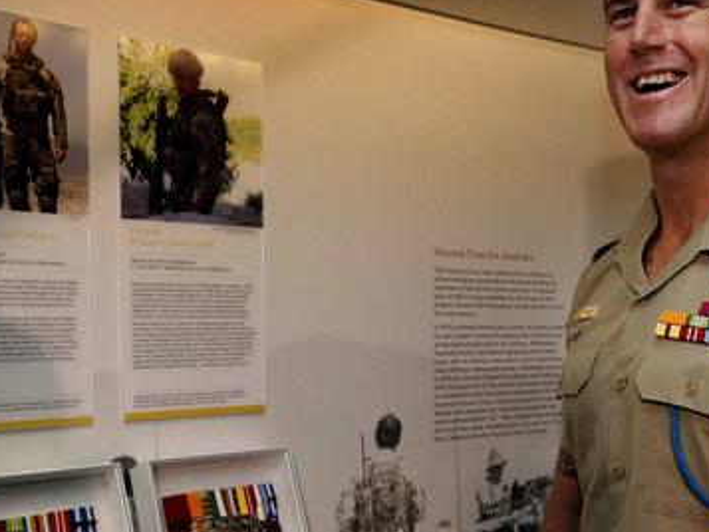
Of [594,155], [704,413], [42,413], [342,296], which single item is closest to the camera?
[704,413]

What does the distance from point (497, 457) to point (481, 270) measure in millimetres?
423

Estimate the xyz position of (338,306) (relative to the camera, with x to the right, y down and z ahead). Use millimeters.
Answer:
(-31, 81, 2135)

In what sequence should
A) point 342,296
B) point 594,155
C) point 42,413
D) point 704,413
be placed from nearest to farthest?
point 704,413
point 42,413
point 342,296
point 594,155

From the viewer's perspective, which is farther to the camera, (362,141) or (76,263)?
(362,141)

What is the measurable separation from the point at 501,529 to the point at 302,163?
95 cm

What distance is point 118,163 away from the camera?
1.85 metres

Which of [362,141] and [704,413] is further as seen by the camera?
[362,141]

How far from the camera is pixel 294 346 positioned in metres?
2.06

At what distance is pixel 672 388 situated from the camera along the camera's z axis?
4.78ft

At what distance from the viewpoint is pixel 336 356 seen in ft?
6.98

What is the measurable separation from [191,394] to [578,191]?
1158 millimetres

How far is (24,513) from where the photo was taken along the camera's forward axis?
1.67 metres

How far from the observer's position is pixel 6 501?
5.47 feet

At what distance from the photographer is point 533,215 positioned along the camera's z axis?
249cm

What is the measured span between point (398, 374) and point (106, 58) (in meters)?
0.87

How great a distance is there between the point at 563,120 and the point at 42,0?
129 cm

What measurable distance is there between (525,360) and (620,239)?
2.16 ft

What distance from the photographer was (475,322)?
236 centimetres

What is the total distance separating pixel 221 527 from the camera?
6.09ft

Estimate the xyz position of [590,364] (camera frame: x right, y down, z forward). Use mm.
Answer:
(380, 158, 1681)

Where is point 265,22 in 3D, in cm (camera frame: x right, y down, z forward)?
(-17, -47, 205)

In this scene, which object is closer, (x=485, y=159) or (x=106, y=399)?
(x=106, y=399)
